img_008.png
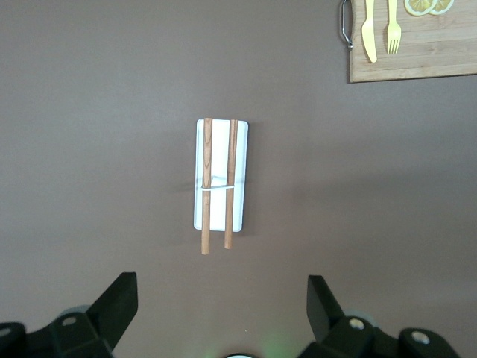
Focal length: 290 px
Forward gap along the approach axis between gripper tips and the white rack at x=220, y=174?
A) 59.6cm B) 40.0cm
B) 40.0cm
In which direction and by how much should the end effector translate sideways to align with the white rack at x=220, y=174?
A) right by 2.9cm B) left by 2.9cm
B) left by 2.9cm
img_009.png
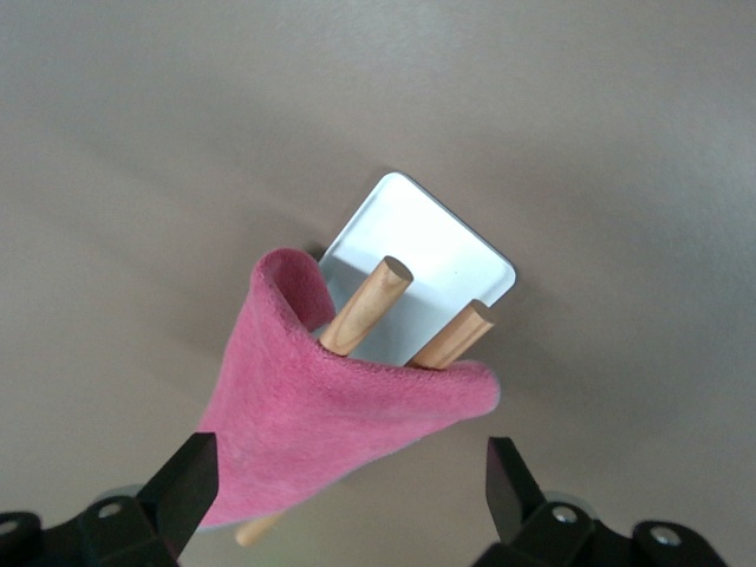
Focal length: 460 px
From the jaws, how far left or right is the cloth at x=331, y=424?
Left by 1.3cm
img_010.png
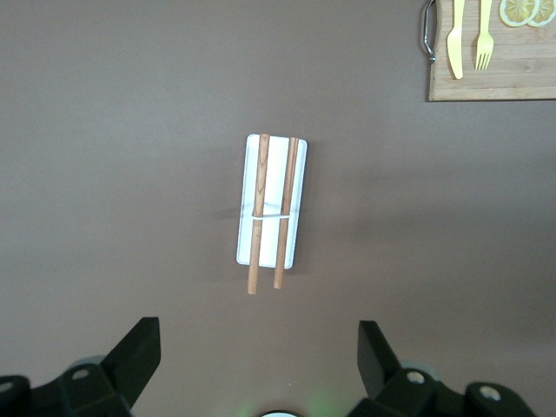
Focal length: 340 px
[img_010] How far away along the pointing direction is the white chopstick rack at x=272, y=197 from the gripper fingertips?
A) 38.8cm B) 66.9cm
A) 38.8cm
